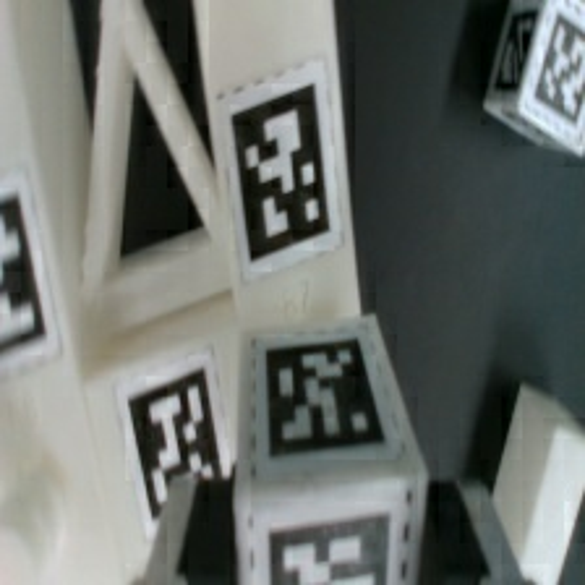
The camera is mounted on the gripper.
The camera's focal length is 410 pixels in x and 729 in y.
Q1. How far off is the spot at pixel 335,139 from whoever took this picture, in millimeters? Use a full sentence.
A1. Looking through the camera, the spot at pixel 335,139 is about 95 mm away.

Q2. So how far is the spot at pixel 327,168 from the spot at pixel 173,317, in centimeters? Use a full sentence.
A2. The estimated distance from the spot at pixel 173,317 to the spot at pixel 327,168 is 4.5 cm.

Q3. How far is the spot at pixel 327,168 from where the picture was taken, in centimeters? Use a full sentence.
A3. The camera is separated from the spot at pixel 327,168 by 9.6 cm.

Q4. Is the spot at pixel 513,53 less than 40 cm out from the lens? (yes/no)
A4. yes

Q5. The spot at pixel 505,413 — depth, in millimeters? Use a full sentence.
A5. Looking through the camera, the spot at pixel 505,413 is about 220 mm away.

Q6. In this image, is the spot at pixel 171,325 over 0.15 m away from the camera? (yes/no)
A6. no

